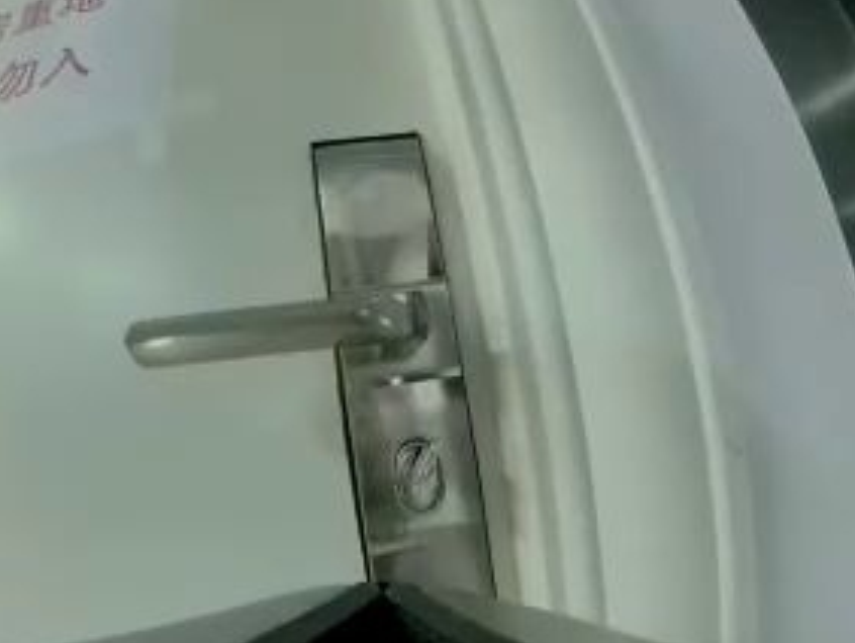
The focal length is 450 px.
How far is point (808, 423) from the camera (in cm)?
21.8
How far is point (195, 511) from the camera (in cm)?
24.2
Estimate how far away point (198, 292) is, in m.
0.26
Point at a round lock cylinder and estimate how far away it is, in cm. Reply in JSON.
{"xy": [419, 471], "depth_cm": 24.1}
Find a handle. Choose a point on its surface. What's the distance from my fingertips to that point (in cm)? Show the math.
Where the fingertips would meet: at (356, 578), depth ≈ 10.7 cm
Handle: at (274, 329), depth ≈ 18.8 cm
Ahead = object depth - fingertip depth = 18.8 - 10.7 = 8.1 cm
Right of the fingertips ≈ -3.9 cm
Down from the fingertips ≈ -6.8 cm
Total distance = sqrt(ahead^2 + right^2 + down^2) = sqrt(8.1^2 + (-3.9)^2 + (-6.8)^2) = 11.3 cm
